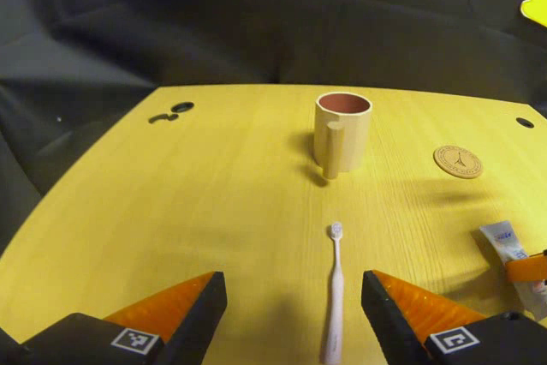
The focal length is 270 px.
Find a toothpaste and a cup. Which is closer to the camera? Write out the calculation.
Toothpaste: at (502, 231), depth ≈ 25.1 cm
Cup: at (334, 154), depth ≈ 32.3 cm
Comparison: 25.1 < 32.3
Closer to the camera: toothpaste
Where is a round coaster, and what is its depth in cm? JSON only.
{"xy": [455, 160], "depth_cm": 39.1}
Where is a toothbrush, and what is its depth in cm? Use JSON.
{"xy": [334, 229], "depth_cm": 28.5}
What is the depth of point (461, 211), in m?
0.307
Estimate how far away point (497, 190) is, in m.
0.330
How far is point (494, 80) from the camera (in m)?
0.538
